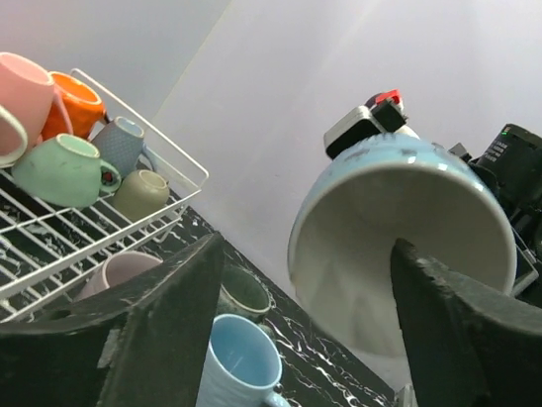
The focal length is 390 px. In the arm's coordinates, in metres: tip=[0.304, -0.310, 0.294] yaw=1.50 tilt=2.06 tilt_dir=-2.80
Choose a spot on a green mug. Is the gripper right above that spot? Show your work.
Green mug: pixel (64, 171)
Spot straight below the gripper: (304, 248)
Offset right in the picture ≈ -0.209 m
Offset up in the picture ≈ 0.289 m
Picture right, in the arm's axes = (cos(yaw), sin(yaw)) = (cos(1.50), sin(1.50)) = (0.071, 0.997)
Picture up, in the arm's axes = (-sin(yaw), cos(yaw)) = (-0.997, 0.071)
Move = offset right · picture right + offset up · picture up = -0.209 · (0.071, 0.997) + 0.289 · (-0.997, 0.071) = (-0.303, -0.188) m
New position = tip + move = (0.304, -0.310) + (-0.303, -0.188) = (0.001, -0.498) m
Distance to move = √((-0.303)² + (-0.188)²) = 0.357 m
Lined up (within 0.02 m)? 0.357 ≥ 0.02, so no
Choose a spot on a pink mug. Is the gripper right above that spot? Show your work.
Pink mug: pixel (30, 92)
Spot straight below the gripper: (304, 248)
Offset right in the picture ≈ -0.286 m
Offset up in the picture ≈ 0.297 m
Picture right, in the arm's axes = (cos(yaw), sin(yaw)) = (cos(1.50), sin(1.50)) = (0.071, 0.997)
Picture up, in the arm's axes = (-sin(yaw), cos(yaw)) = (-0.997, 0.071)
Move = offset right · picture right + offset up · picture up = -0.286 · (0.071, 0.997) + 0.297 · (-0.997, 0.071) = (-0.316, -0.264) m
New position = tip + move = (0.304, -0.310) + (-0.316, -0.264) = (-0.012, -0.574) m
Distance to move = √((-0.316)² + (-0.264)²) = 0.412 m
Lined up (within 0.02 m)? 0.412 ≥ 0.02, so no
